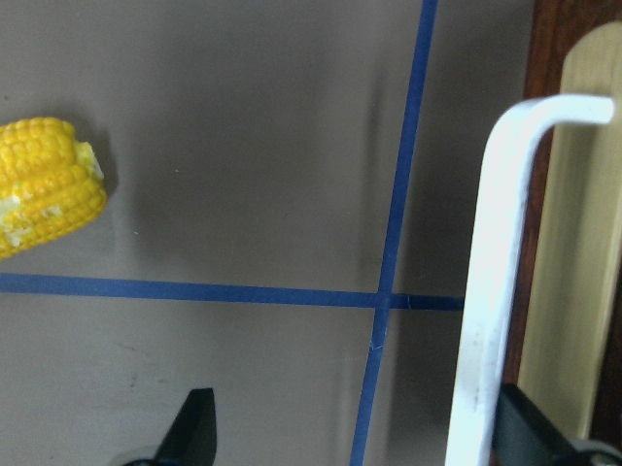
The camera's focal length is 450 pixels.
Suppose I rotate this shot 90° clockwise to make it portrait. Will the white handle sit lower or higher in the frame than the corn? lower
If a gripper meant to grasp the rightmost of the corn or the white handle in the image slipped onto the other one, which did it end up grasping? the corn
